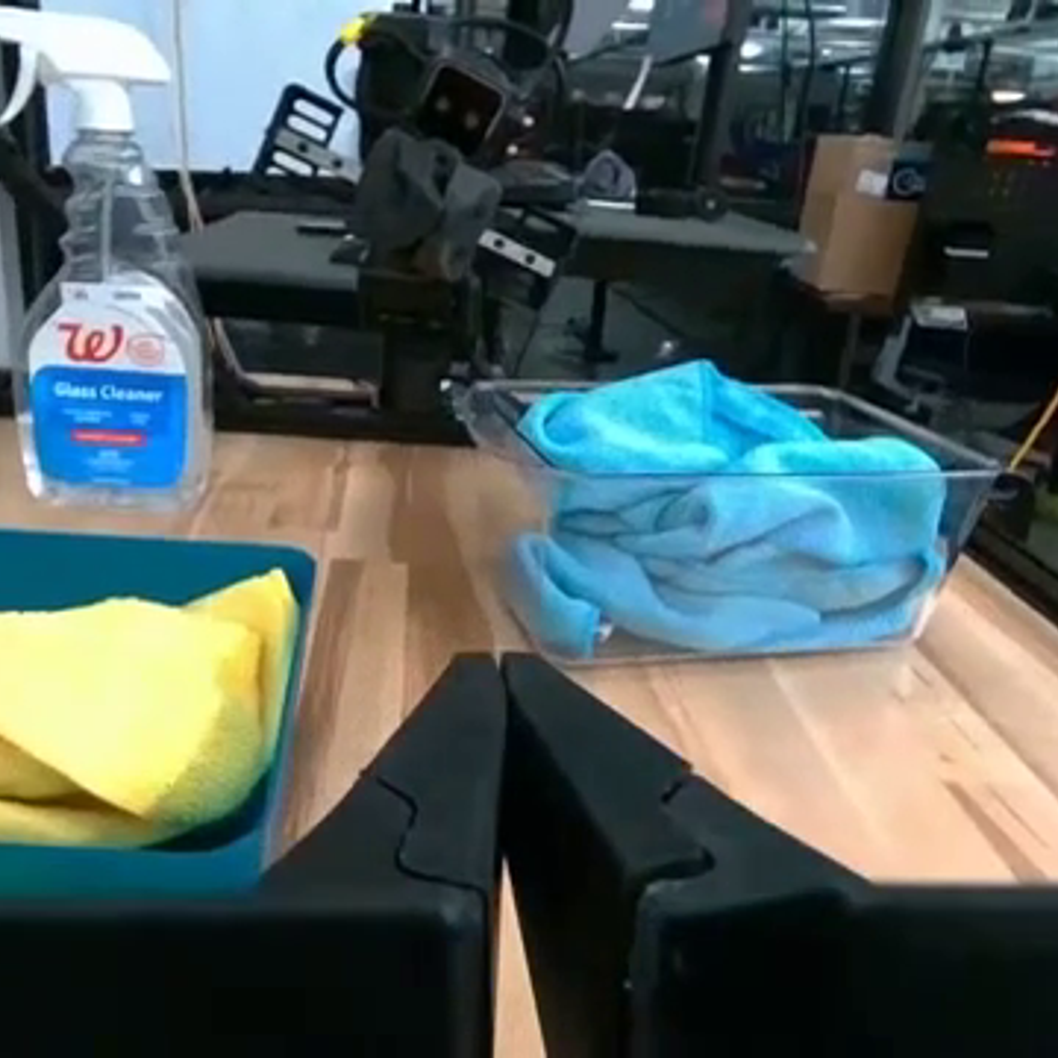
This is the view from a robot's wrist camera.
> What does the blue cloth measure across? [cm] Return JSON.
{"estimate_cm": 19.4}
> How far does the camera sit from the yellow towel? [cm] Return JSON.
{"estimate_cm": 27.6}
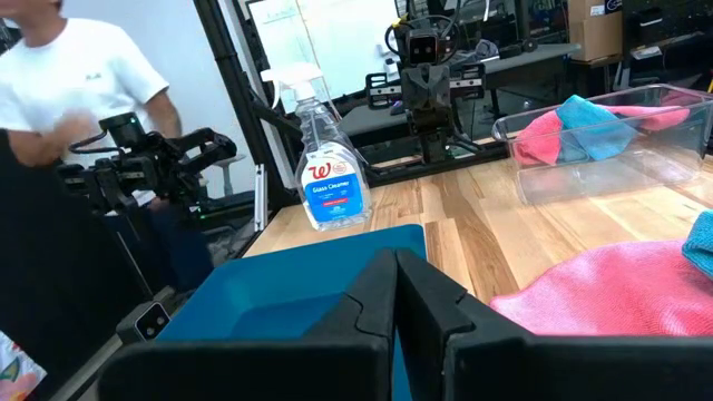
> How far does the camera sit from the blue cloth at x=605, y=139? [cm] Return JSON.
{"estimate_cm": 44.1}
